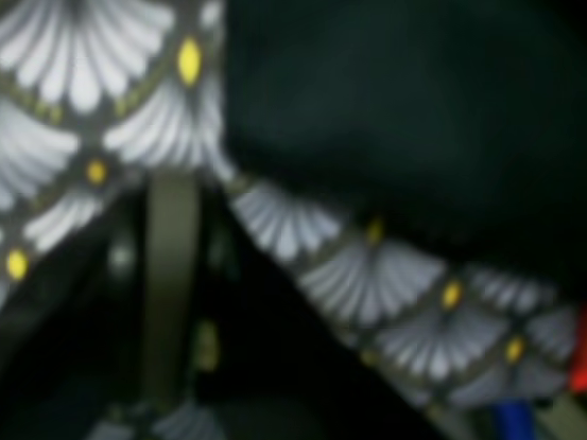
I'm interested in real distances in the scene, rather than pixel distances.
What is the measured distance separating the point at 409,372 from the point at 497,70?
2.90 inches

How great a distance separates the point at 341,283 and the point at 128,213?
0.053 m

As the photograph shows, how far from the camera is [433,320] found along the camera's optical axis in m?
0.143

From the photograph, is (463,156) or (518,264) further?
(518,264)

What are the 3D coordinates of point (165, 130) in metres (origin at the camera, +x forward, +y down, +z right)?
(0.099, -0.016, -0.023)

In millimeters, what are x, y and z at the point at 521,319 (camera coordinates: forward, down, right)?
(150, 24, 52)

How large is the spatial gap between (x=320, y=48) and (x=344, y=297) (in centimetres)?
5.6

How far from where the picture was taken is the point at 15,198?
0.319 feet

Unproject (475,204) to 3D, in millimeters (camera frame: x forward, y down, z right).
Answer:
(120, -3, 33)

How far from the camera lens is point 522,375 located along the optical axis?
0.160m

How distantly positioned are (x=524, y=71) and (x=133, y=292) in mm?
77

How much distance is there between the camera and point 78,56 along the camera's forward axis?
8.9 cm

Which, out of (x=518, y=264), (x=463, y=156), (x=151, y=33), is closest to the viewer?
(x=151, y=33)

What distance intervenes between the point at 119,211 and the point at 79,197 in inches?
0.43

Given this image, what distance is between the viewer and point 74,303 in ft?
0.255

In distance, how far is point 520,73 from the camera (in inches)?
4.39

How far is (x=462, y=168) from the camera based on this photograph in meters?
0.115

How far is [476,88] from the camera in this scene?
0.110m

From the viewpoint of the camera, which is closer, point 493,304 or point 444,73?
point 444,73

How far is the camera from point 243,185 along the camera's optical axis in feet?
0.365

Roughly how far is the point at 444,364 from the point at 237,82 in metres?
0.090

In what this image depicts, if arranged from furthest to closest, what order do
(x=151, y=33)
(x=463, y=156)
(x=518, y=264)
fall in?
(x=518, y=264), (x=463, y=156), (x=151, y=33)
